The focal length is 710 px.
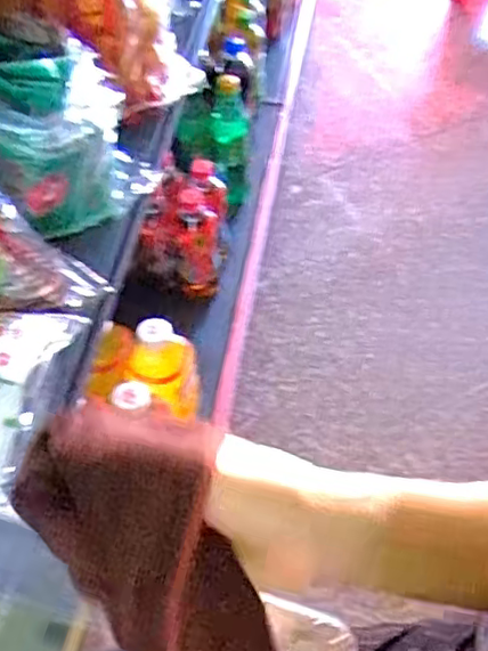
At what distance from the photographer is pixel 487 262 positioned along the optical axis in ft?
4.719

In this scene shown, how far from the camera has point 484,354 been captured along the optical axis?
130.9cm

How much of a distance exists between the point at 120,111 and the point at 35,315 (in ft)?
0.723

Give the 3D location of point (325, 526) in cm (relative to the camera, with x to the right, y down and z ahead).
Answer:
(3.6, 8.9, 30.7)

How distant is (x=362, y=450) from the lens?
3.944ft

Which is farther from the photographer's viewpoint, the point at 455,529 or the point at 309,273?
the point at 309,273

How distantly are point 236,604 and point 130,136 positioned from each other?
66.8 cm

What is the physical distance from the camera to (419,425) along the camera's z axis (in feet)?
3.950

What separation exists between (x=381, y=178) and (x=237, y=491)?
55.12 inches

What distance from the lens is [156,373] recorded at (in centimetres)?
98.3

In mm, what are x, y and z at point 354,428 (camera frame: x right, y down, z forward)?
(191, 179, 1217)

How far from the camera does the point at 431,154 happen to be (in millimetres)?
1684

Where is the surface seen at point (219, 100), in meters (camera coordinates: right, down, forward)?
(-0.040, -0.370, 1.195)

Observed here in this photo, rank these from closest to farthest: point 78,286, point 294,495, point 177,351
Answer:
point 294,495 < point 78,286 < point 177,351

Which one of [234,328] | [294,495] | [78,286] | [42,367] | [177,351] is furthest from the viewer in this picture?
[234,328]

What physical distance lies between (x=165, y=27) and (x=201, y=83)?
0.091m

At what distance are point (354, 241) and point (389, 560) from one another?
1.229m

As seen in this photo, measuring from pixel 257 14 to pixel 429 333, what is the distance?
735 millimetres

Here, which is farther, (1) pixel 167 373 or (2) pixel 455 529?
(1) pixel 167 373

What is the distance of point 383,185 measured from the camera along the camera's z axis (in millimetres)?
1592

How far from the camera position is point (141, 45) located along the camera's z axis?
0.838 meters

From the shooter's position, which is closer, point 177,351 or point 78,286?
point 78,286

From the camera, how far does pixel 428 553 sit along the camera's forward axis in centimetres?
32.7
